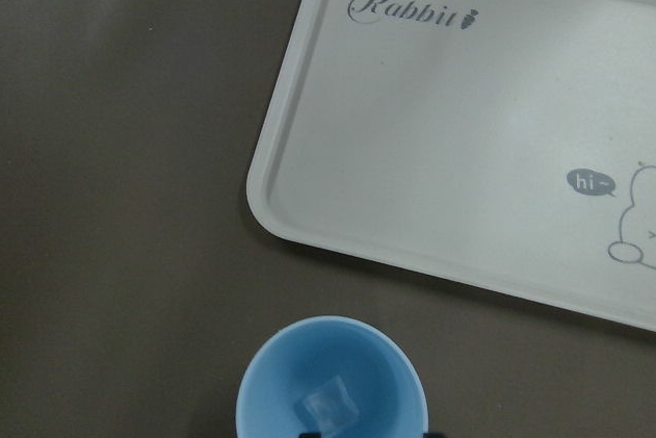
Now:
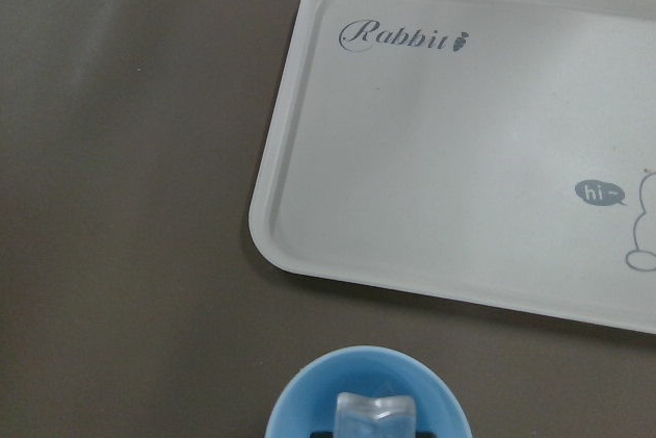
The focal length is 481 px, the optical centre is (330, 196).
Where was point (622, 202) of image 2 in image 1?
[612, 193]
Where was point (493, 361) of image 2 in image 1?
[468, 336]
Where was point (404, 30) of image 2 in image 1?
[414, 4]
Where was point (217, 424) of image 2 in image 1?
[205, 373]
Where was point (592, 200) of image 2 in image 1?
[582, 189]
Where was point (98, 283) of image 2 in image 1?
[101, 235]
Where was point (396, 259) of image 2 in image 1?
[385, 233]
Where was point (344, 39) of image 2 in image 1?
[353, 9]
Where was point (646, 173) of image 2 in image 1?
[639, 166]
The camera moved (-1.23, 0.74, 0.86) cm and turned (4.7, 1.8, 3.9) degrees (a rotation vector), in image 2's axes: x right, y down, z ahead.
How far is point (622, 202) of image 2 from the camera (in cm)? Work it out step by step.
Same point in image 1: (612, 193)
Lens distortion: small
With the camera's turn undone = (612, 193) rotated by (-4.7, -1.8, -3.9) degrees = (593, 214)
Disparity in x = 593 - 622 = -29 px
Pixels from centre = 593 - 330 = 263 px
Depth = (focal length * move right - pixels from centre * move ahead) / disparity = (481 * (-1.23) - 263 * 0.86) / (-29) = (-591.63 - 226.18) / (-29) = -817.81 / (-29) = 28.2 cm
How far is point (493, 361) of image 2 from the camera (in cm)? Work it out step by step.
Same point in image 1: (468, 336)
Lens distortion: small
With the camera's turn undone = (468, 336) rotated by (-4.7, -1.8, -3.9) degrees = (466, 369)
Disparity in x = 466 - 493 = -27 px
Pixels from centre = 466 - 330 = 136 px
Depth = (focal length * move right - pixels from centre * move ahead) / disparity = (481 * (-1.23) - 136 * 0.86) / (-27) = (-591.63 - 116.96) / (-27) = -708.59 / (-27) = 26.2 cm
